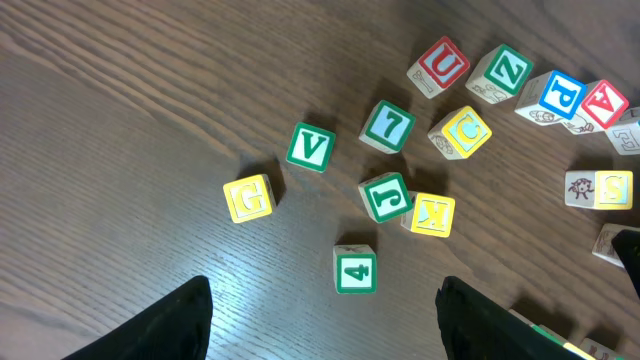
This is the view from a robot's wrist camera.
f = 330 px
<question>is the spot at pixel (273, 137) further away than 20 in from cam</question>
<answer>no</answer>
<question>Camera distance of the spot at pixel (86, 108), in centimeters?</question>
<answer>Estimated at 26.2 cm.</answer>
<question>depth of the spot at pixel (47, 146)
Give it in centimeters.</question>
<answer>Its depth is about 26.1 cm.</answer>
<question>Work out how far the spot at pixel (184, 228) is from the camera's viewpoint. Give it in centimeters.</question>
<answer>About 26.7 cm from the camera.</answer>
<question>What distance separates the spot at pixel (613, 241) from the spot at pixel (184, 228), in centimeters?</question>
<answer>It comes to 34.9 cm.</answer>
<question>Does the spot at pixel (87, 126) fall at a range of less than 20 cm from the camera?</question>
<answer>no</answer>
